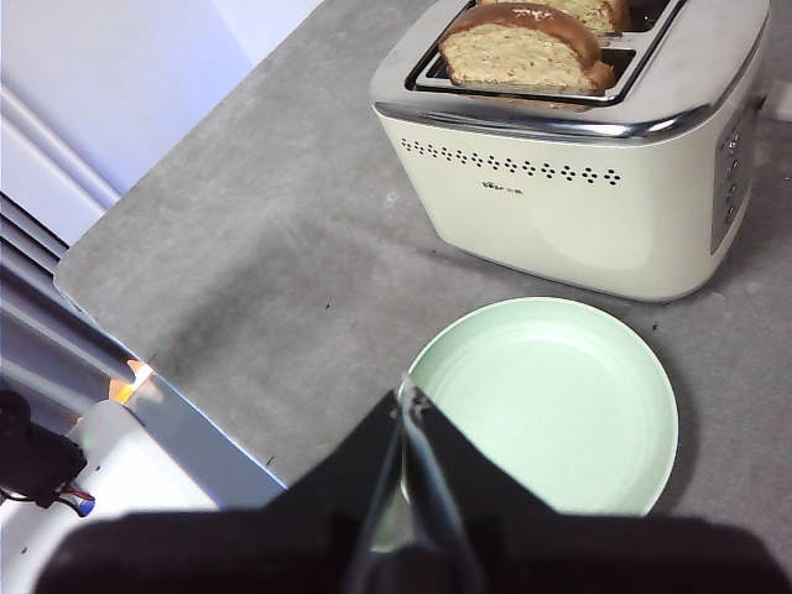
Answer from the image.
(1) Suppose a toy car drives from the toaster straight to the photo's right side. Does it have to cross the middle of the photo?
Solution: no
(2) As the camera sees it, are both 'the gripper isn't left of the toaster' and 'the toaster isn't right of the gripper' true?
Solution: no
